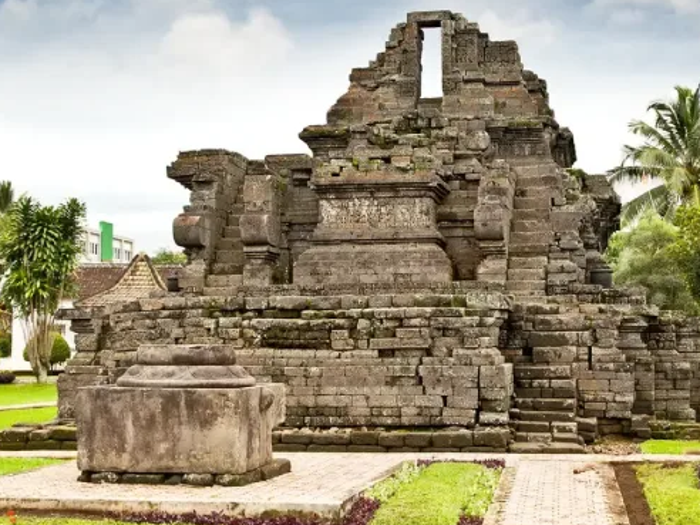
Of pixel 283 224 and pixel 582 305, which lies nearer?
pixel 582 305

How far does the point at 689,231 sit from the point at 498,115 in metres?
13.5

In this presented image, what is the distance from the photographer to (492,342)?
14135mm

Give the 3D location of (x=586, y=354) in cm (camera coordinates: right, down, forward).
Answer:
(361, 141, 1510)

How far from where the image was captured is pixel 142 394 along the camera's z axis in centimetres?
976

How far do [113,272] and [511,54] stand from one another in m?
34.6

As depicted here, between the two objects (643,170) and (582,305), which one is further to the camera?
(643,170)

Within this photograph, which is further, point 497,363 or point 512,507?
point 497,363

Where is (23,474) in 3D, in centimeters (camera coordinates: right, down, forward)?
(-346, 225, 1082)

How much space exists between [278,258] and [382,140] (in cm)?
291

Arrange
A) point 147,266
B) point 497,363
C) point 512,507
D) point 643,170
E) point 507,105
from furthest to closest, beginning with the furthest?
point 643,170, point 147,266, point 507,105, point 497,363, point 512,507

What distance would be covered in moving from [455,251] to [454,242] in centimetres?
16

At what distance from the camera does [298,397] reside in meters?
14.5

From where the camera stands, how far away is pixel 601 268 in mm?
18763

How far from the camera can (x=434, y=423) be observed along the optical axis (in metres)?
13.9

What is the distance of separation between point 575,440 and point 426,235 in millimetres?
4927

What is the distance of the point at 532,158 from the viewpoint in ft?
62.4

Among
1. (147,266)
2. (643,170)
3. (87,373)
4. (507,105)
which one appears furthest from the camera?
(643,170)

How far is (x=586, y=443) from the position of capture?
47.4 feet

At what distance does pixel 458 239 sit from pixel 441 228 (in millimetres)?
380

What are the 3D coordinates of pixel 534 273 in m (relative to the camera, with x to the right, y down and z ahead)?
(3.18, 0.19, 17.17)

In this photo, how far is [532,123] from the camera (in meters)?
18.9

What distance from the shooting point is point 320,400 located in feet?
47.3
